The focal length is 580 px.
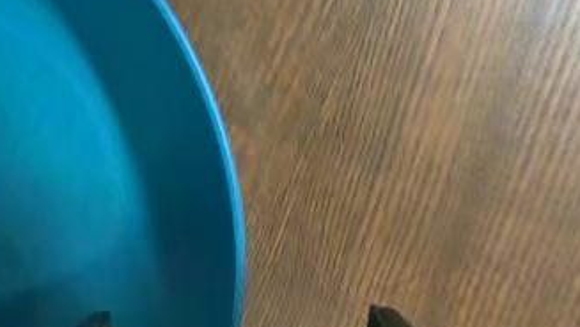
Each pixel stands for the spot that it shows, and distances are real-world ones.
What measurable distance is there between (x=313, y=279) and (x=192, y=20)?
0.276ft

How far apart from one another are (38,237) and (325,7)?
107 millimetres

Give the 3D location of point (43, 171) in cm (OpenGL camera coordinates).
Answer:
(-7.2, -0.2, -16.3)

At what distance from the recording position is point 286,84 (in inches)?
6.38

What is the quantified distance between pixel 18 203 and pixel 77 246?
0.02m

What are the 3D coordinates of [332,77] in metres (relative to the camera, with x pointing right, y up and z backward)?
(0.011, 0.024, -0.161)

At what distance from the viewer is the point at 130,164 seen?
160 millimetres

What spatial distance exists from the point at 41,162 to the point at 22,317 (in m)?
0.05

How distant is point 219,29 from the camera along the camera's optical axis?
0.519 ft

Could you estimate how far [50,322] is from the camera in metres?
0.17

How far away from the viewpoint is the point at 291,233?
17.3 cm

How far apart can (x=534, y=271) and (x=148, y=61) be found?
0.12 metres

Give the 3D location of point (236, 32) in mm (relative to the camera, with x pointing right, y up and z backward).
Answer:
(-15, 36, -159)

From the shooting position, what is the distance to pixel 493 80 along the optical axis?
0.16 m

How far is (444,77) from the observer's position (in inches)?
6.33

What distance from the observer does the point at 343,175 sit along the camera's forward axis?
168 millimetres

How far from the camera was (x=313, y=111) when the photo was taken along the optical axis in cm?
16.4
